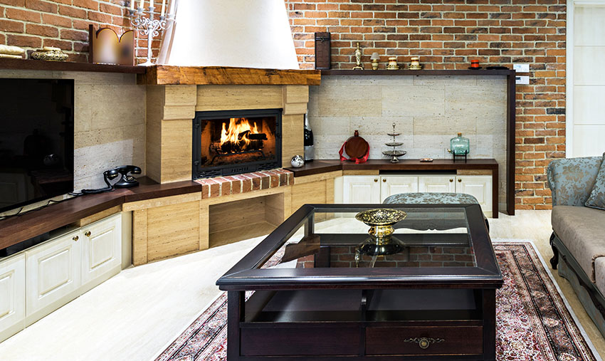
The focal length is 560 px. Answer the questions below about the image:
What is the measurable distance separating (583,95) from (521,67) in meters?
0.74

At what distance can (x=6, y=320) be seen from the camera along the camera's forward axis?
282 centimetres

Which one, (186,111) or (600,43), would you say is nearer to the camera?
(186,111)

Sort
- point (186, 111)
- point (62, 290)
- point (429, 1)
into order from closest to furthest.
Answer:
point (62, 290) → point (186, 111) → point (429, 1)

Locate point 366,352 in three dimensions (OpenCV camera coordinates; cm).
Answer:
(24, 66, 215)

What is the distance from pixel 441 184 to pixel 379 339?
3.67 metres

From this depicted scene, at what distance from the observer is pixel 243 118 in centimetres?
504

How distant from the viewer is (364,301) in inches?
88.5

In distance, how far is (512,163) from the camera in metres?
5.66

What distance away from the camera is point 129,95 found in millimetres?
4531

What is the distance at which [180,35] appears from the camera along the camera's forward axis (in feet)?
14.7

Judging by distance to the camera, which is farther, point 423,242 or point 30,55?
point 30,55

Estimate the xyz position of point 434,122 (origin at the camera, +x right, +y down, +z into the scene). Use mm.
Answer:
(1396, -610, 5934)

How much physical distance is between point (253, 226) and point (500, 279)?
344 centimetres

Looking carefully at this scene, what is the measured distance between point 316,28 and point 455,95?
1.61 m

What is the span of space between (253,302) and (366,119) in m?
3.85

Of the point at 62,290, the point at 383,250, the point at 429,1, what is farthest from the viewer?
the point at 429,1

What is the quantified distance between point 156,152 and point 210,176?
0.50 metres

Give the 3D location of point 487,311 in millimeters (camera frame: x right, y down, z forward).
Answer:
(706, 499, 2137)

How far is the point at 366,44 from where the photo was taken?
5.83m

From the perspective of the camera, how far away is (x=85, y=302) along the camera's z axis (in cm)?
335

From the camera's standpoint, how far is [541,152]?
5.91 m

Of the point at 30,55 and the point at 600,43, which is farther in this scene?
the point at 600,43
